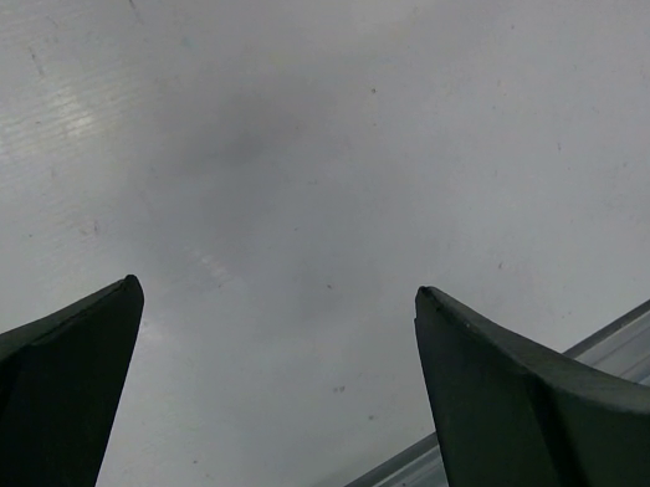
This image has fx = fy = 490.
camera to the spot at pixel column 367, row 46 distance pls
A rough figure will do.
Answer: Around 33 centimeters.
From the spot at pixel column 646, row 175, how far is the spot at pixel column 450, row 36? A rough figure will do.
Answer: Around 23 centimeters.
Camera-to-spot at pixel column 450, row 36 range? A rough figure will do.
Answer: Around 35 centimeters.
